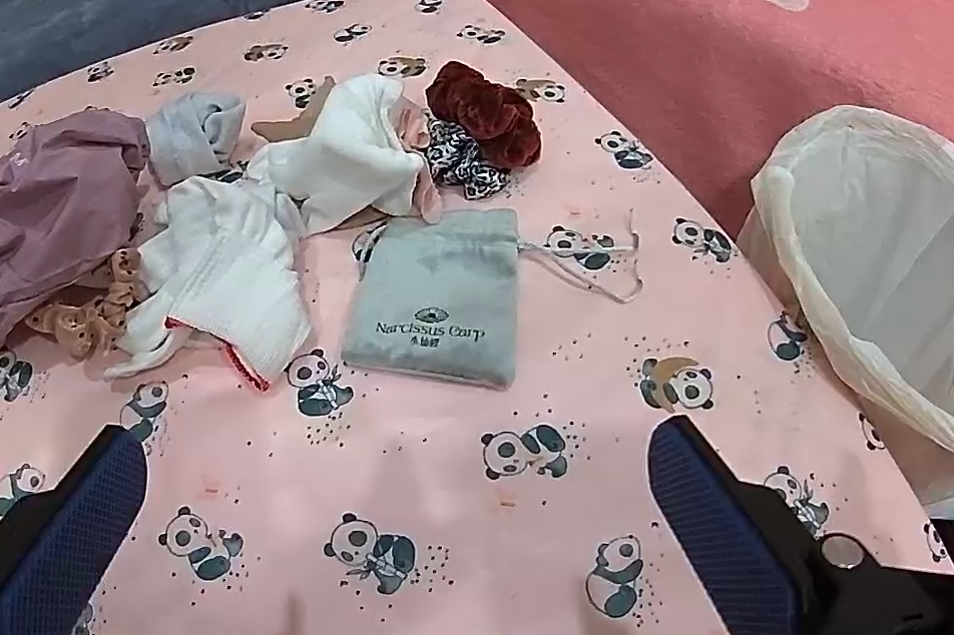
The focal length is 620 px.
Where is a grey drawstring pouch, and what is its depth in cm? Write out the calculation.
Pixel: (436, 299)
Edge pixels: (355, 291), (518, 299)
Size in the image = sqrt((518 - 355)**2 + (299 - 291)**2) = 163 px
Real size ~ 7.5 cm
Distance from the camera = focal length * real size / size in the image = 620 * 7.5 / 163 = 28.5 cm
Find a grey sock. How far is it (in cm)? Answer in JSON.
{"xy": [195, 129], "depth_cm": 34.4}
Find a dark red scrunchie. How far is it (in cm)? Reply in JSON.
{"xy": [481, 114], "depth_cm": 31.7}
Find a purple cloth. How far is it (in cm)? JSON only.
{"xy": [35, 234], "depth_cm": 24.8}
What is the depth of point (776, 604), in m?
0.062
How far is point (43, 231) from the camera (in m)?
0.247
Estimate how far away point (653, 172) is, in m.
0.340
